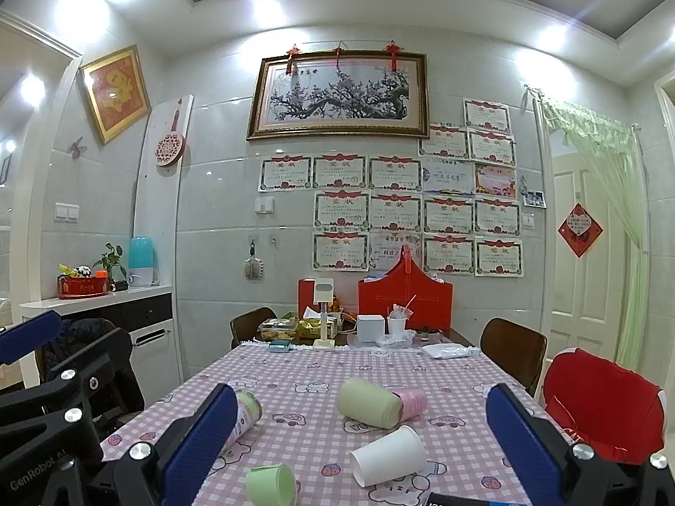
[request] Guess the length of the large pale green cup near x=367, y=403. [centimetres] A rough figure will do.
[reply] Around 12 centimetres.
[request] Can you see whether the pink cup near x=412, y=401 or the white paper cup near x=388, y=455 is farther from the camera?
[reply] The pink cup.
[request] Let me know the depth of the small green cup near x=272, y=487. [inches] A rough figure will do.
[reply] Around 11 inches.
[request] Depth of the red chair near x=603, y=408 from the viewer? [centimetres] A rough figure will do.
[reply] Around 56 centimetres.
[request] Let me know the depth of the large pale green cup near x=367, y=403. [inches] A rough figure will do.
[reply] Around 20 inches.
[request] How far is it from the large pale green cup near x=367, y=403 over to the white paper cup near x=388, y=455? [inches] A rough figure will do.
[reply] Around 6 inches.
